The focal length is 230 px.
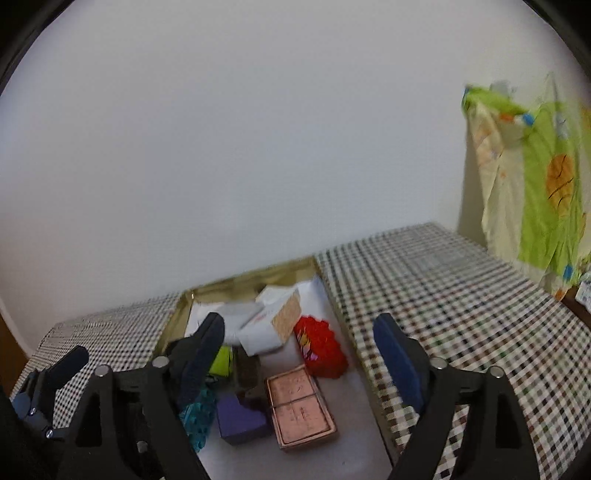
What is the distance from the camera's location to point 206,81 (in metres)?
0.276

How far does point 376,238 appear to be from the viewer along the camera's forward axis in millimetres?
418

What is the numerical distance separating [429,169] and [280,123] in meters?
0.298

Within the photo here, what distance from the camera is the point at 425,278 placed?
27.7cm

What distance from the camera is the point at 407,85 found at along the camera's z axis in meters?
0.311

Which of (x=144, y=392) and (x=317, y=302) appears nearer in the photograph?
(x=144, y=392)

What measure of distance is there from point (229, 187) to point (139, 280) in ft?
0.950

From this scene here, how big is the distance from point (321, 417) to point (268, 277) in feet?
0.738

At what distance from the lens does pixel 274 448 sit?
126mm

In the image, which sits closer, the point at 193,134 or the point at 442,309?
the point at 442,309

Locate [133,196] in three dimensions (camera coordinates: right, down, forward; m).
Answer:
(-0.313, -0.101, 0.339)

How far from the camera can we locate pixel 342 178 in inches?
14.93

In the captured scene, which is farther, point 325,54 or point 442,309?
point 325,54

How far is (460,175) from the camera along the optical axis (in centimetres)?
39.6

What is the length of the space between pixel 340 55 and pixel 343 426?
0.486 m

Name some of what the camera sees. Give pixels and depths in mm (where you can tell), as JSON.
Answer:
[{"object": "tray", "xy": [258, 275], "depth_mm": 327}, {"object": "red brick", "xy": [321, 347], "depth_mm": 180}, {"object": "purple block", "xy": [240, 421], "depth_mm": 128}, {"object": "blue brick", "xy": [199, 413]}, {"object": "copper-pink flat box", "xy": [299, 410], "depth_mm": 134}, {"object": "green patterned cloth", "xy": [535, 177]}]

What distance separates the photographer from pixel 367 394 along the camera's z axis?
14.8 cm

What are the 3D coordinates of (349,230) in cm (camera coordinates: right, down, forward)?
(9.0, -3.8, 42.0)
